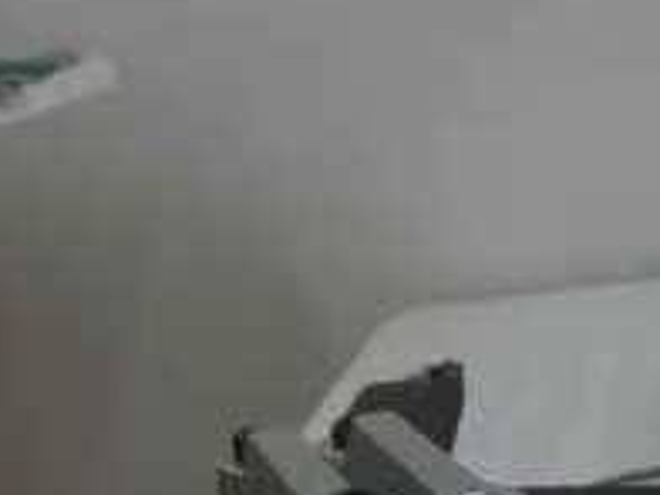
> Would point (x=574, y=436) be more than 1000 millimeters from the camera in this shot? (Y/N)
N.
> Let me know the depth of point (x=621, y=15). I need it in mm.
Depth: 687 millimeters.
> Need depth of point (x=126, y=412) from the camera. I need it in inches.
Its depth is about 36.3 inches.
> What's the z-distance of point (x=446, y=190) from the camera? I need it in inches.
Point (x=446, y=190) sits about 30.3 inches away.
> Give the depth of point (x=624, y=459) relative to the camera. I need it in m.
Approximately 0.512 meters.
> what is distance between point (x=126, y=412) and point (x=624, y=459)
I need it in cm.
About 49.7 centimeters.
